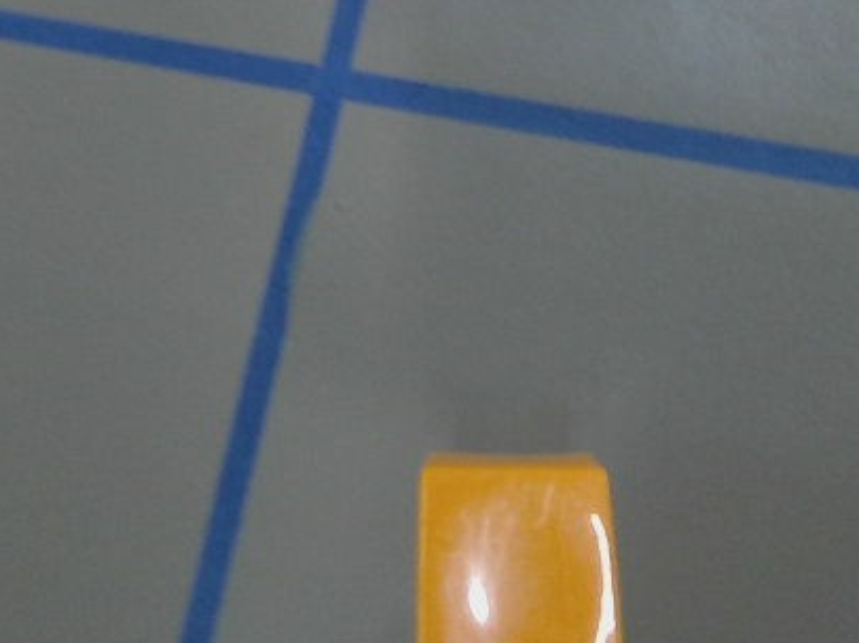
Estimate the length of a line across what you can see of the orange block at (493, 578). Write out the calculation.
Real span ≈ 3.3 cm
Edges: (419, 578), (616, 578)
Apparent span = 616 − 419 = 197 px
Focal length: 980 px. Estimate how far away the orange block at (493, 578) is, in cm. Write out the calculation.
Depth = focal length × real span ÷ apparent span = 980 × 3.3 ÷ 197 = 16.4 cm
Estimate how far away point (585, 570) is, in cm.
16.6
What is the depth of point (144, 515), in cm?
28.4
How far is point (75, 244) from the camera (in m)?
0.30
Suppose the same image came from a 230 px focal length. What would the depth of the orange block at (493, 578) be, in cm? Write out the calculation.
Depth = focal length × real span ÷ apparent span = 230 × 3.3 ÷ 197 = 3.9 cm
